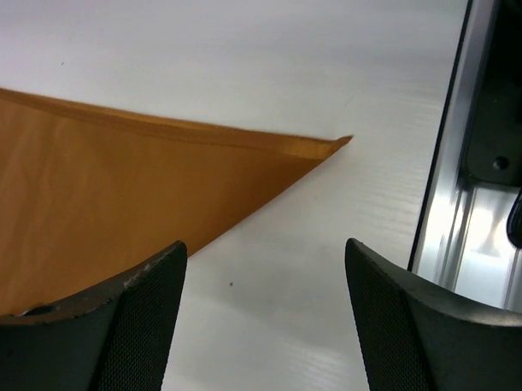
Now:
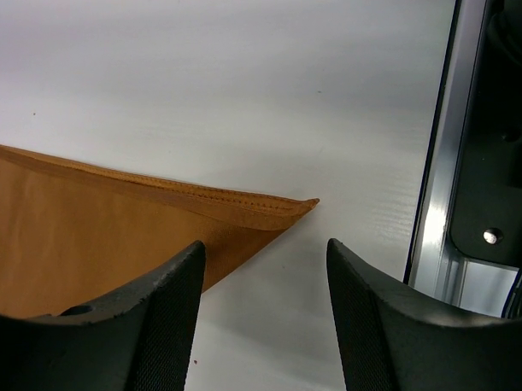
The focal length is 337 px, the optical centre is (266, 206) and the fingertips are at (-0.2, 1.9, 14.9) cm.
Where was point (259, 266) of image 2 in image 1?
[295, 195]
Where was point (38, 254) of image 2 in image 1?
[70, 195]
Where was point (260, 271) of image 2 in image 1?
[293, 201]
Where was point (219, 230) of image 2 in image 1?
[256, 166]
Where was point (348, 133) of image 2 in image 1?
[376, 81]
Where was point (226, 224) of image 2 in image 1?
[264, 160]
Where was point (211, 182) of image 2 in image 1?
[246, 124]
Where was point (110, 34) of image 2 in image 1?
out of view
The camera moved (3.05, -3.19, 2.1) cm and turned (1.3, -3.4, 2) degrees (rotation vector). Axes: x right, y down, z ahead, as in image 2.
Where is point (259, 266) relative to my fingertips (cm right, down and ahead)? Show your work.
Same point in image 1: (295, 195)
Lens distortion: small
Corrected for the turn = (295, 195) rotated by (-1.3, 3.4, -2) degrees = (315, 201)
Disparity in y = 201 − 266 = -65 px
Pixels from centre = 201 − 206 = -5 px
Depth = (focal length × move down − pixels from centre × move ahead) / disparity = (337 × (-3.19) − (-5) × 2.1) / (-65) = (-1075.03 − (-10.5)) / (-65) = -1064.53 / (-65) = 16.4 cm
Right of the camera = (x − centre x) × depth / focal length = (259 − 266) × 16.4 / 337 = -0.3 cm
Down from the camera = (y − centre y) × depth / focal length = (266 − 206) × 16.4 / 337 = 2.9 cm
From the fingertips = (right, down, depth) − fingertips = (-0.3, 2.9, 16.4) − (-0.2, 1.9, 14.9) = (-0.1, 1.0, 1.5) cm
Between the fingers? no
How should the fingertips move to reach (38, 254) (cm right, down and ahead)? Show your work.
Same point in image 1: (70, 195)
Lens distortion: small
Corrected for the turn = (70, 195) rotated by (-1.3, 3.4, -2) degrees = (96, 209)
Disparity in x = 96 − 38 = 58 px
Pixels from centre = 96 − 266 = -170 px
Depth = (focal length × move right − pixels from centre × move ahead) / disparity = (337 × 3.05 − (-170) × 2.1) / 58 = (1027.85 − (-357)) / 58 = 1384.85 / 58 = 23.9 cm
Right of the camera ≈ -16.3 cm
Down from the camera ≈ 3.5 cm
From the fingertips = (right, down, depth) − fingertips = (-16.3, 3.5, 23.9) − (-0.2, 1.9, 14.9) = (-16.1, 1.6, 9.0) cm
Between the fingers? no
